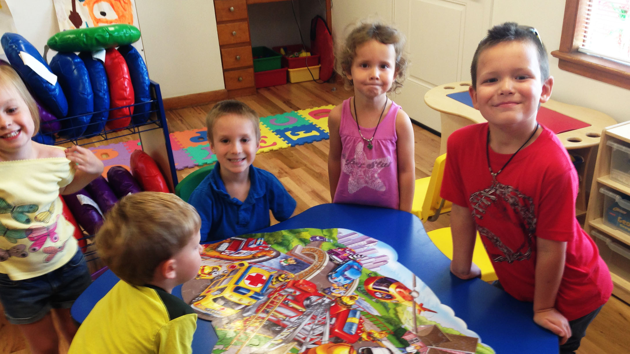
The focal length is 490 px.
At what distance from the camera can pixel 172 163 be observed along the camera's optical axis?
210cm

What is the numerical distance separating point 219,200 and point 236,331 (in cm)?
49

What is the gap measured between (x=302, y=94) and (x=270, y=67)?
17.4 inches

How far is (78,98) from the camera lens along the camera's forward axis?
5.69 feet

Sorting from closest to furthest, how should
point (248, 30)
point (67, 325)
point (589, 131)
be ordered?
point (67, 325) → point (589, 131) → point (248, 30)

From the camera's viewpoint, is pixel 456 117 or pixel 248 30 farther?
pixel 248 30

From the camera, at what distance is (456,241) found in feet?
3.70

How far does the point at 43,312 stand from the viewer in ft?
4.49

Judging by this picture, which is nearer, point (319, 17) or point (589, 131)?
point (589, 131)

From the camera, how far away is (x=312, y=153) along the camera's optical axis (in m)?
3.11

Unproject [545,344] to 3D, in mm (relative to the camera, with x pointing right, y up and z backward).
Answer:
(428, -312, -903)

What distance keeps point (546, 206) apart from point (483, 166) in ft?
0.50

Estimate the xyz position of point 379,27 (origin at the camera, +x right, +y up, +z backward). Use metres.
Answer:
(0.19, 0.44, -1.44)

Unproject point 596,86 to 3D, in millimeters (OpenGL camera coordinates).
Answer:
(1227, 396, -2121)

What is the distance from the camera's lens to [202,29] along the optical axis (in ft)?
12.3

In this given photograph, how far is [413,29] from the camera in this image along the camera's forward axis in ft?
10.5

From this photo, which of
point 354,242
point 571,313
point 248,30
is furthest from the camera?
point 248,30

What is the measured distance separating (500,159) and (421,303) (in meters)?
0.34

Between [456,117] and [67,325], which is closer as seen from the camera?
[67,325]

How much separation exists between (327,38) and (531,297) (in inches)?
138

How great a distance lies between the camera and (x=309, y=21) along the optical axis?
4.51 metres

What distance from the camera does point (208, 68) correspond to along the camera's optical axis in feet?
12.7

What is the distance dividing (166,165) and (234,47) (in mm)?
1992
